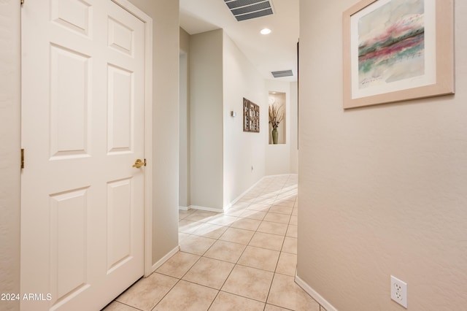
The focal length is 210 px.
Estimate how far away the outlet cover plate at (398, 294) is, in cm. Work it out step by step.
Edges: (391, 275), (406, 308)
Real size ≈ 17.4 cm
Size in the image = √((406 − 391)² + (308 − 275)²) = 36 px
Depth = focal length × real size / size in the image = 210 × 17.4 / 36 = 101.5 cm
